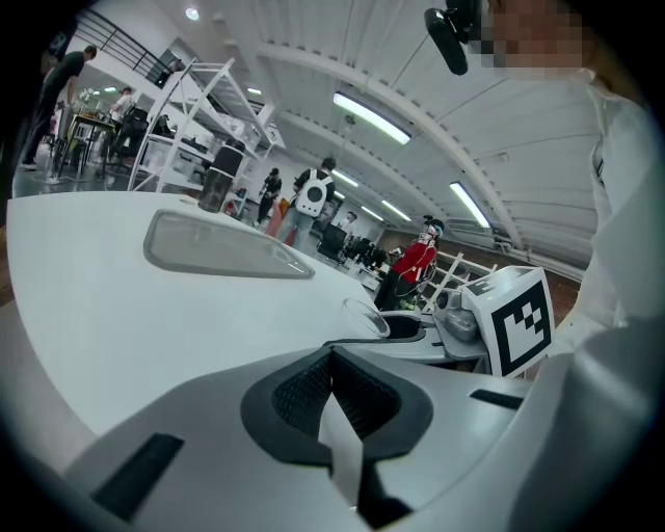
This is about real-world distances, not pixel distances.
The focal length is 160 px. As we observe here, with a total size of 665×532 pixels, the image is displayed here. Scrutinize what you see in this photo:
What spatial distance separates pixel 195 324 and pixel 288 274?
0.706ft

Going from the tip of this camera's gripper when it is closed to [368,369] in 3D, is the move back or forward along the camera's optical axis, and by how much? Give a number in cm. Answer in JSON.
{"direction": "back", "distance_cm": 3.7}

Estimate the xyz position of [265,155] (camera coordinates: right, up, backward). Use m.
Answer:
(-1.300, 2.211, -2.589)

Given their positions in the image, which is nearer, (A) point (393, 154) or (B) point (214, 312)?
(B) point (214, 312)

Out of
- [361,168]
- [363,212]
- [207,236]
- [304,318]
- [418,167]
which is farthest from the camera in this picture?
[363,212]

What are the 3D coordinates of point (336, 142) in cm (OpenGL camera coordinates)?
(10.8, 286.6, -306.8)

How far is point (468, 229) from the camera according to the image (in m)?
3.12

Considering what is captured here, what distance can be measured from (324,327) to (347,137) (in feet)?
13.43

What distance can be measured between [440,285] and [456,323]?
4094mm

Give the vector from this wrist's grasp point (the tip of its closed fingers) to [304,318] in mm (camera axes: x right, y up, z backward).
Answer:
(-50, -28, -130)

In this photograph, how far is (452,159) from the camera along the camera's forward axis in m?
1.85

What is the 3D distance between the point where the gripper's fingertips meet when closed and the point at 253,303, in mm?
150

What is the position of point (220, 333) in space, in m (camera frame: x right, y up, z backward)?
(-0.113, -0.068, -0.135)

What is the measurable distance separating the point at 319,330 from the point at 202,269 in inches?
7.76

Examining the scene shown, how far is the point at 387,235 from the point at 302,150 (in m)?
3.92

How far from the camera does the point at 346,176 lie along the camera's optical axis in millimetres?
4198

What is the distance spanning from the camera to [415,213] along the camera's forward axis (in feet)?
14.75

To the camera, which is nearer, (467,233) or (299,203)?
(299,203)

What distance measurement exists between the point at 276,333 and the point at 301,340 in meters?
0.03

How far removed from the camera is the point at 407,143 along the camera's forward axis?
2.19 m

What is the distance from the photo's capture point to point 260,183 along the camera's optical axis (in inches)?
183.65

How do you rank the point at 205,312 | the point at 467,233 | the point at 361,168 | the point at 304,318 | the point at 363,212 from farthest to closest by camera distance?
the point at 363,212 → the point at 361,168 → the point at 467,233 → the point at 304,318 → the point at 205,312

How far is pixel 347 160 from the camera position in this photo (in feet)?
12.66

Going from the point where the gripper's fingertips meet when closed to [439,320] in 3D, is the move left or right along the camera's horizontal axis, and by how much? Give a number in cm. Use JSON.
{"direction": "right", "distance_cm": 10.4}

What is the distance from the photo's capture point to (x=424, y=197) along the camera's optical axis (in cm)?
355.4

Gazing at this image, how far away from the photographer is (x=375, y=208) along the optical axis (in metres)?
4.52

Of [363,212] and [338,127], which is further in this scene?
[363,212]
